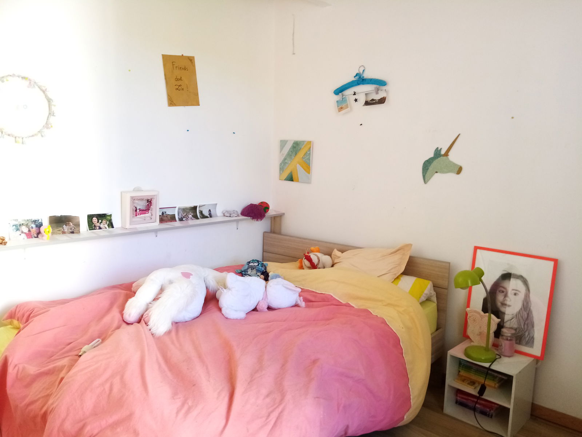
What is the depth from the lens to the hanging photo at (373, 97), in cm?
272.6
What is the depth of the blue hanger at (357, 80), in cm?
278.7
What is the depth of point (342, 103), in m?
2.90
